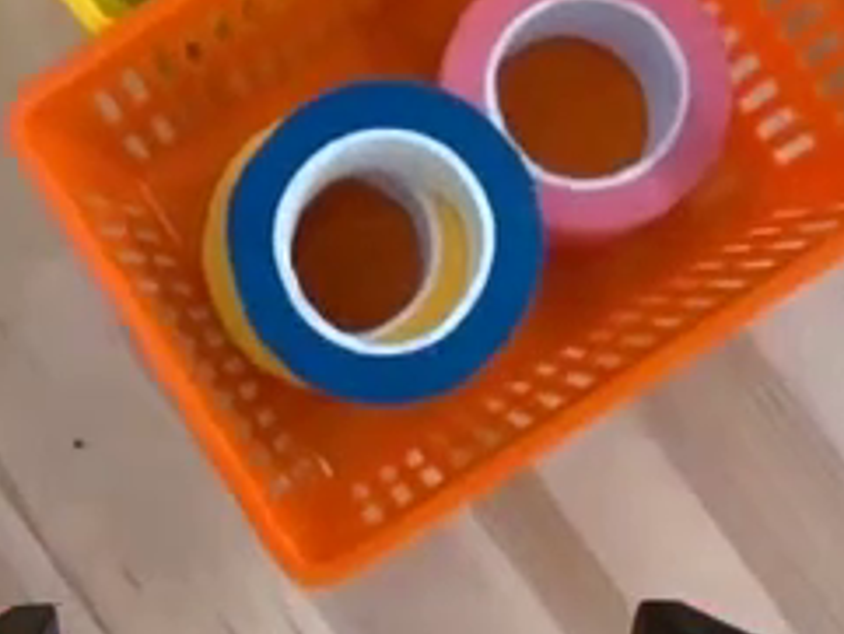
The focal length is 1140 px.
the blue tape roll seen at <400, 131> breadth: 60 mm.
depth reading for the blue tape roll seen at <400, 131>: 218 mm.
distance camera to the orange basket: 246 mm.
